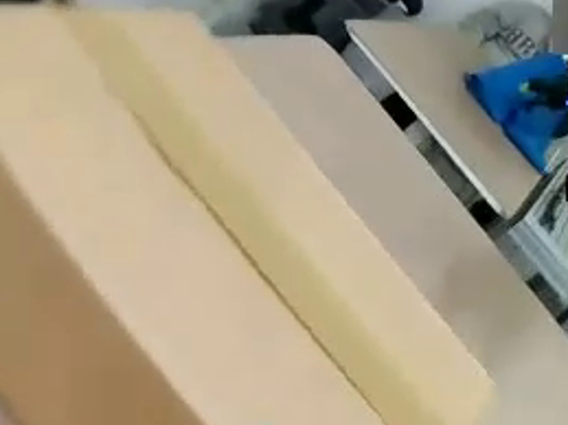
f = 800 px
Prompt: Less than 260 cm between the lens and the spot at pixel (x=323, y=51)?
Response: yes

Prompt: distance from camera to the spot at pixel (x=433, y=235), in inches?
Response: around 35.2 in

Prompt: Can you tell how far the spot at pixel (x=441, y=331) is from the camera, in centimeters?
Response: around 50.4 cm

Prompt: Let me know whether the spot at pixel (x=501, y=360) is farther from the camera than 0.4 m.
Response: yes

